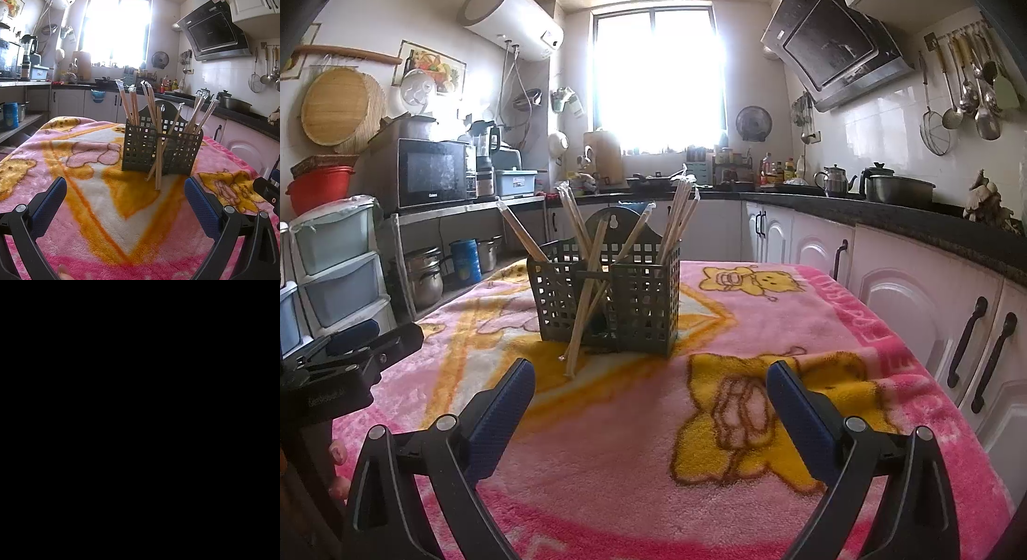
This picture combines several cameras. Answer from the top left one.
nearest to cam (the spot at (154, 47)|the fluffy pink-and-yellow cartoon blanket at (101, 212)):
fluffy pink-and-yellow cartoon blanket at (101, 212)
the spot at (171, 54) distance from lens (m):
2.1
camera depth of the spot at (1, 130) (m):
0.7
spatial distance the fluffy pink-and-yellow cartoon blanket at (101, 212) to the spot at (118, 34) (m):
2.5
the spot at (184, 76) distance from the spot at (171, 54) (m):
0.5
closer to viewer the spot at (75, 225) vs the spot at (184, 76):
spot at (75, 225)
